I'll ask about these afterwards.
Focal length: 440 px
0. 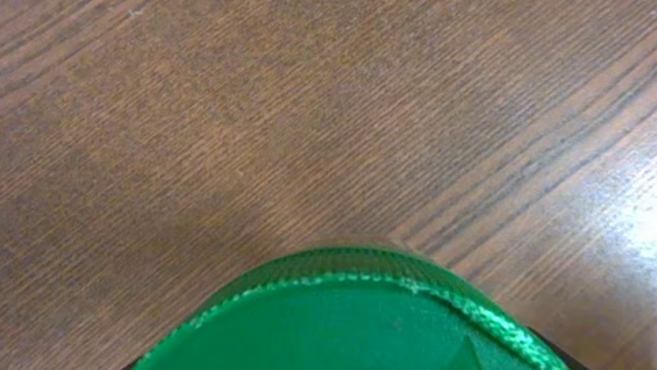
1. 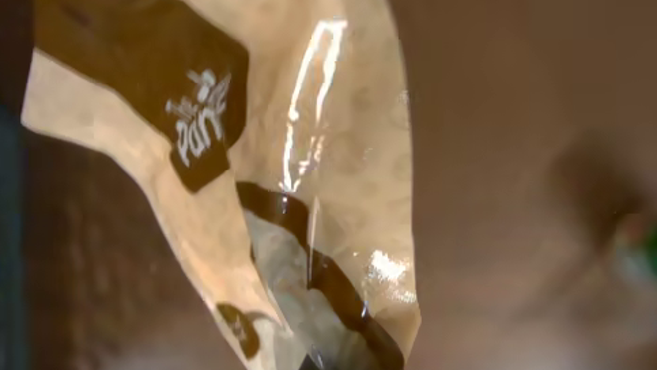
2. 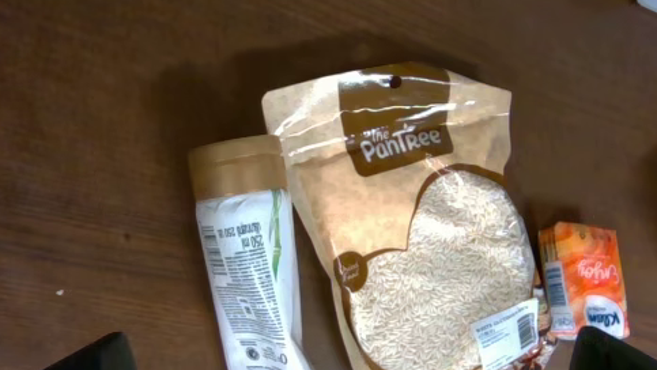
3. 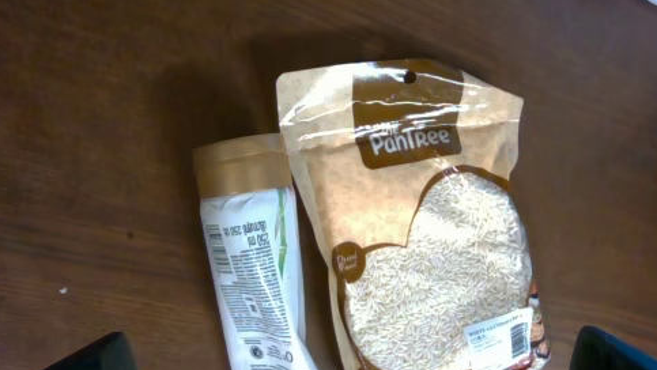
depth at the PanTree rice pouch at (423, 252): 27.0 cm
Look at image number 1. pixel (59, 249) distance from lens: 42.7 cm
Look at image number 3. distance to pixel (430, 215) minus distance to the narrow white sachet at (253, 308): 5.3 cm
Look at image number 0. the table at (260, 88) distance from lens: 18.9 cm
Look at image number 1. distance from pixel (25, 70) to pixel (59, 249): 17.2 cm
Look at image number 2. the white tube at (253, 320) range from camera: 22.0 cm
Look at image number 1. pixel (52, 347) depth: 42.5 cm
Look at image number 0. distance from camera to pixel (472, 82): 19.1 cm
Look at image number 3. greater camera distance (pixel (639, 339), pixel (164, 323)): pixel (639, 339)
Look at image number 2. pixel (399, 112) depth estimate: 27.0 cm
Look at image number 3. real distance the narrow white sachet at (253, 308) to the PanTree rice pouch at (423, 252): 11.0 cm
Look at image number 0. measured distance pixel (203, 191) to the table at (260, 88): 4.9 cm
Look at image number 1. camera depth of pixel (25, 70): 43.4 cm
